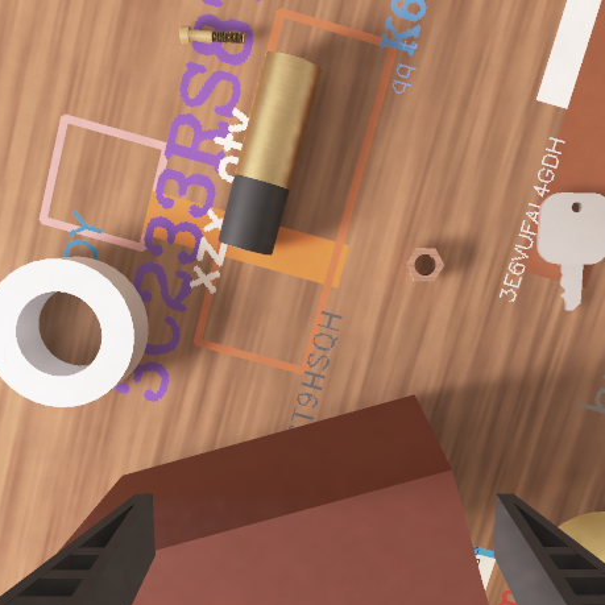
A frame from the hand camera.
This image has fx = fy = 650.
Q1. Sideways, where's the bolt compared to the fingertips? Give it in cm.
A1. It's 4.2 cm to the left.

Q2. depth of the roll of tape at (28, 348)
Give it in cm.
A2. Its depth is about 24.6 cm.

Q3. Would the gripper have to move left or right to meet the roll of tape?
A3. That's left.

